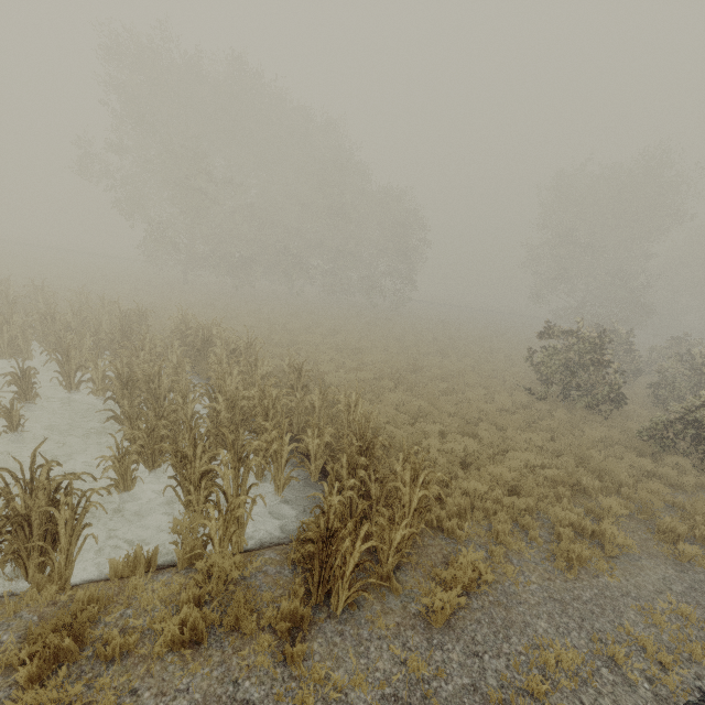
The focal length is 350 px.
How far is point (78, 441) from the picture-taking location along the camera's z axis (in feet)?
28.2

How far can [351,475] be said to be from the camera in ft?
20.9

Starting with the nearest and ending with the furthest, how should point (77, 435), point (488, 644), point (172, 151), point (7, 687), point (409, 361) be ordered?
1. point (7, 687)
2. point (488, 644)
3. point (77, 435)
4. point (409, 361)
5. point (172, 151)

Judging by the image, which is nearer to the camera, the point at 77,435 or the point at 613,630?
the point at 613,630

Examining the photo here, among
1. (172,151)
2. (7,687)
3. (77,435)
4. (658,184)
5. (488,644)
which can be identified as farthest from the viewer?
(658,184)

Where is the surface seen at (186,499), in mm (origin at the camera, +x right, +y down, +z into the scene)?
(-2772, 2459, 5895)

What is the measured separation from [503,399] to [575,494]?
5.34 m

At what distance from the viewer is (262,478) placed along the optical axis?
7.92m

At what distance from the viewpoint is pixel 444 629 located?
190 inches

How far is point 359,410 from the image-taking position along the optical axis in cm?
844

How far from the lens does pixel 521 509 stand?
7.68 meters

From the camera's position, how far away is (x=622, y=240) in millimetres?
32656

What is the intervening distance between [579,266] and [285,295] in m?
29.4

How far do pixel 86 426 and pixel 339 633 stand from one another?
837 centimetres

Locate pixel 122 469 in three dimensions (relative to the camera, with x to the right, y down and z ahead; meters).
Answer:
(-4.30, 2.20, 6.60)

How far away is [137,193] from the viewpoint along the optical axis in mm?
28406

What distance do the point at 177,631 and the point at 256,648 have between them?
36.7 inches

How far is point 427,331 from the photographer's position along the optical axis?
27.4 meters

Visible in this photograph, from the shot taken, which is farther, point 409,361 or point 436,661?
point 409,361

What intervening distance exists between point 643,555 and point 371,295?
27439mm
